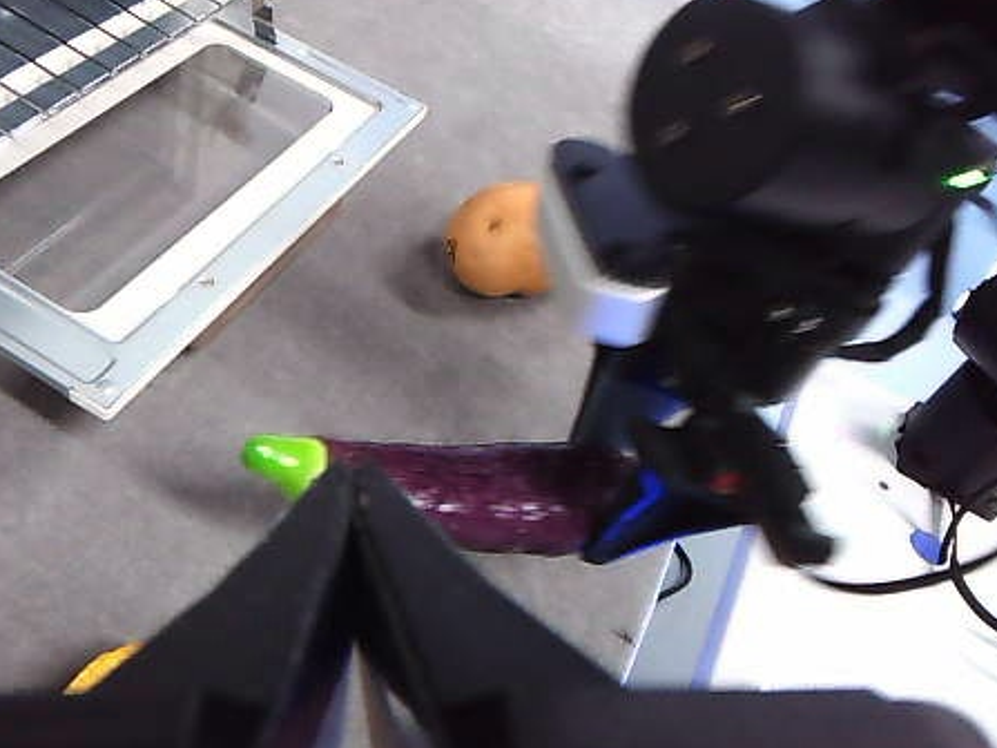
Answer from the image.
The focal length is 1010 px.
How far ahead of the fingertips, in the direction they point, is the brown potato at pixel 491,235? It's 40.6 centimetres.
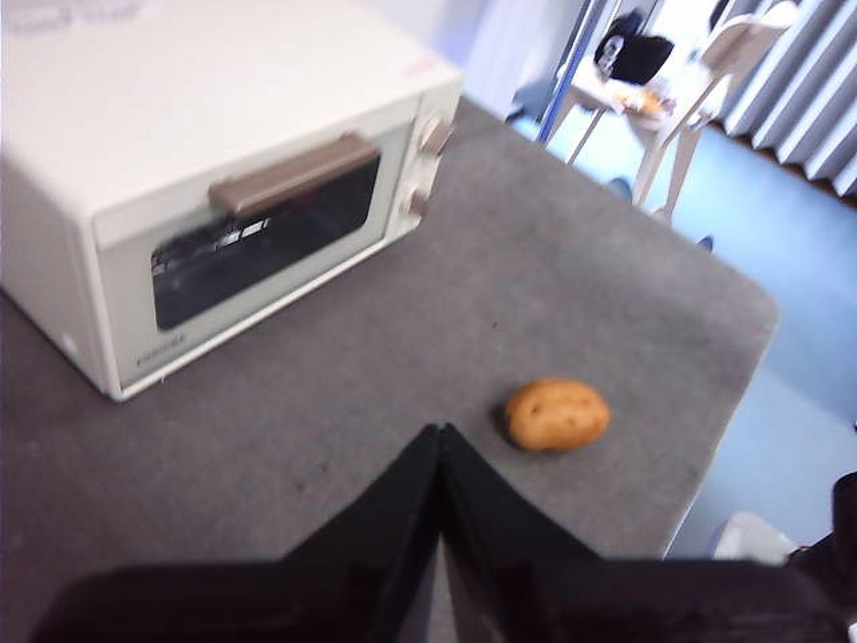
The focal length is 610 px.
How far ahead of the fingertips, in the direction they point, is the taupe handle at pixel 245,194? It's 28.4 centimetres.
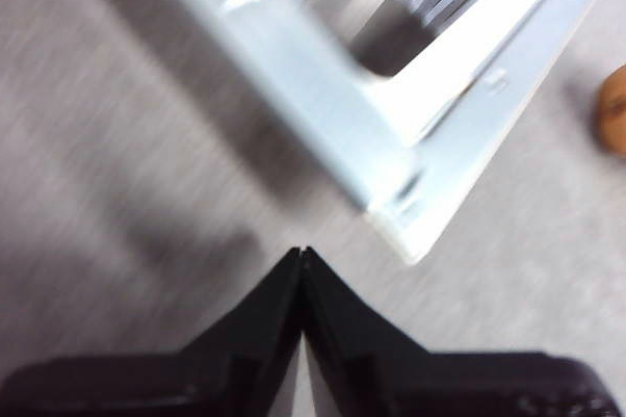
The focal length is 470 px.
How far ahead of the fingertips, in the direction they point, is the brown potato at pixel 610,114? It's 16.7 centimetres.
